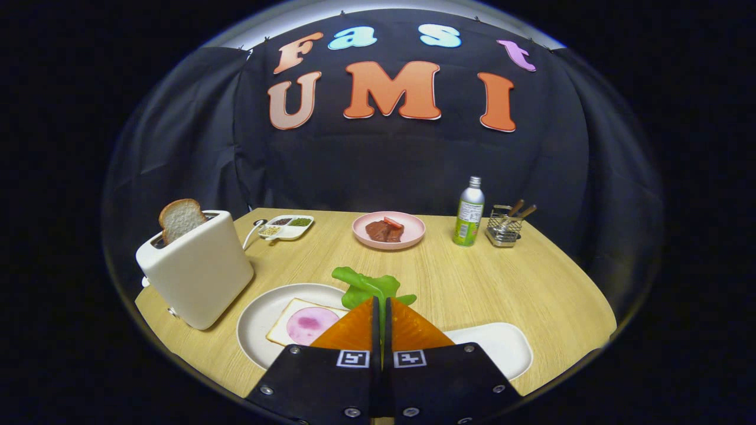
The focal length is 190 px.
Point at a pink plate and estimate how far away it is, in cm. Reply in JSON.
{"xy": [384, 245], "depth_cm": 45.1}
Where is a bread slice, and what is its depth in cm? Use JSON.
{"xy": [279, 337], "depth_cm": 18.0}
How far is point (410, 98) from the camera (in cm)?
57.1
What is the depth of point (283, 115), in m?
0.67
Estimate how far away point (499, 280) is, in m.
0.33
